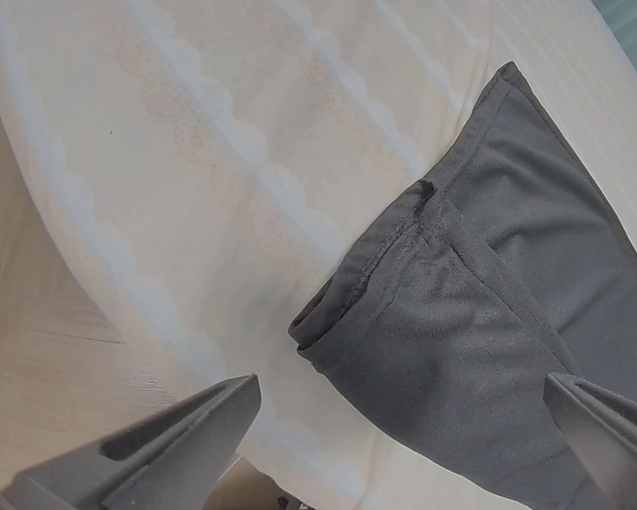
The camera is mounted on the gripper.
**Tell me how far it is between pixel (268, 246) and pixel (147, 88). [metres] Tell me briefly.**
Straight-line distance, pixel (268, 246) to pixel (147, 88): 0.096m.

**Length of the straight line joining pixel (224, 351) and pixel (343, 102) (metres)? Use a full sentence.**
Taking depth into account, pixel (224, 351) and pixel (343, 102) are 0.141m apart.

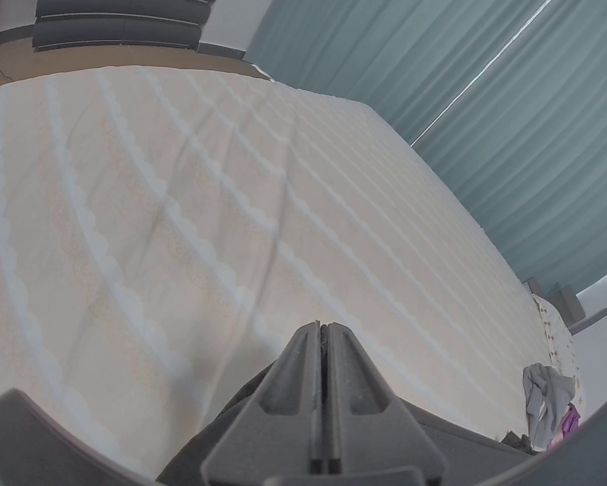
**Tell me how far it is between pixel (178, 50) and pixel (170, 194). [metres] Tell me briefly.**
Straight-line distance, pixel (178, 50) to pixel (170, 194): 1.791m.

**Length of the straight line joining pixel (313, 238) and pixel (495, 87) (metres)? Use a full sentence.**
Taking depth into account, pixel (313, 238) and pixel (495, 87) are 1.435m apart.

